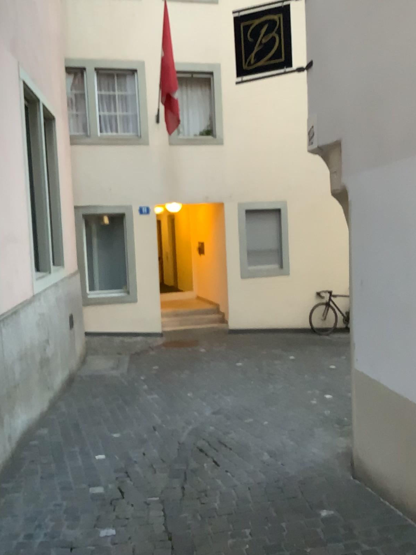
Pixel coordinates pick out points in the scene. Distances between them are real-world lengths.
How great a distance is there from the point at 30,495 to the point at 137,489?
0.69 metres

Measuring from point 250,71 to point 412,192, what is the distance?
2224mm

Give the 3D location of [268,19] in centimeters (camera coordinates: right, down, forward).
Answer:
(49, -207, 441)

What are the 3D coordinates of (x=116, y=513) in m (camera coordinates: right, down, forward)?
(-0.54, 1.41, 3.40)

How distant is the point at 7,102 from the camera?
16.0 ft

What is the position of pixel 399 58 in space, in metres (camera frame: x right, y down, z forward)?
(1.01, -1.16, 2.90)

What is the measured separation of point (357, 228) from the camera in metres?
3.56

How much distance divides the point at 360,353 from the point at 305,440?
1.37 m

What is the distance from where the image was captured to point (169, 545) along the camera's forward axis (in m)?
3.00

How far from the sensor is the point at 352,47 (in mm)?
3454

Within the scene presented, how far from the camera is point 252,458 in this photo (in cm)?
422

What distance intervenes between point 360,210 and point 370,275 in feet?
1.43

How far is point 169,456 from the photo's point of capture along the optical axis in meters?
4.40

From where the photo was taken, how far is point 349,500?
3350 millimetres

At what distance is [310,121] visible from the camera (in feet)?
13.9

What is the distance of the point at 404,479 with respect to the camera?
3.12 meters
